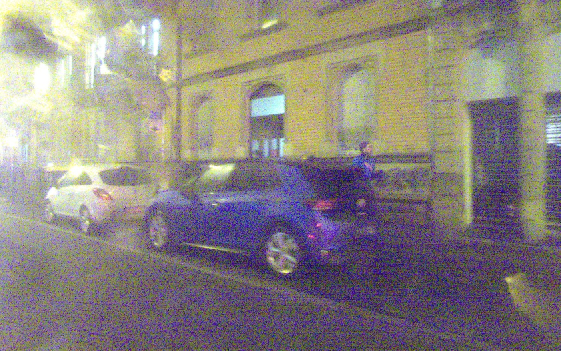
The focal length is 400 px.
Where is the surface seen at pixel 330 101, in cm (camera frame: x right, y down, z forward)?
(117, -168, 924)

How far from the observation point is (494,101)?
738 centimetres

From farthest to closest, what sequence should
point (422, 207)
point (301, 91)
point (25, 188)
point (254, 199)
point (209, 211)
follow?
point (25, 188) → point (301, 91) → point (422, 207) → point (209, 211) → point (254, 199)

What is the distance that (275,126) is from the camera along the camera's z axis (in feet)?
34.8

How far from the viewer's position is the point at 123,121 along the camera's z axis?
1541 centimetres

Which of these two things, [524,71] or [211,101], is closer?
[524,71]

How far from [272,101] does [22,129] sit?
20.9 meters

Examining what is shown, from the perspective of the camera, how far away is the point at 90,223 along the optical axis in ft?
27.2

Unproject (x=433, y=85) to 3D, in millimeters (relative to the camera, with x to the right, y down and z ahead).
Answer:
(2936, -1684, 7495)

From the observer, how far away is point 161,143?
13799 millimetres

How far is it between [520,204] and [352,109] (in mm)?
3844

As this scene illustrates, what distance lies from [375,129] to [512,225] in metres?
3.25

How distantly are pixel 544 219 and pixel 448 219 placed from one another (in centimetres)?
148

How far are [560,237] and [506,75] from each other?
112 inches

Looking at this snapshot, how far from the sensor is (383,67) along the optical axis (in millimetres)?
8234

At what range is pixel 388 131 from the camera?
819 centimetres

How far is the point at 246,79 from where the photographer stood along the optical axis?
11199 millimetres

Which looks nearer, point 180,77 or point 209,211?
point 209,211

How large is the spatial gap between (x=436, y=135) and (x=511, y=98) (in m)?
1.41

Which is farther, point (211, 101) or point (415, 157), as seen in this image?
point (211, 101)

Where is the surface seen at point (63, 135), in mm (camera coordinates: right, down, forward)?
(-11201, -2004, 20914)

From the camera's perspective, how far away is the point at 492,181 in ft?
28.0

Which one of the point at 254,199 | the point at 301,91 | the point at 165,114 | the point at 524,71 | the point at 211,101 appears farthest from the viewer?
the point at 165,114
